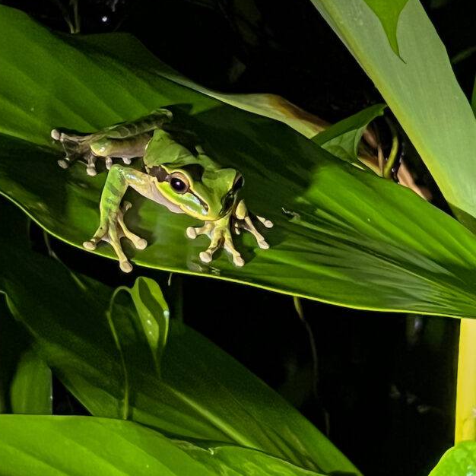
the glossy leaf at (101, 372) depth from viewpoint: 28.5cm
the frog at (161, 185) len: 5.6cm
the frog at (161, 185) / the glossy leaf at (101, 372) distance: 5.2cm
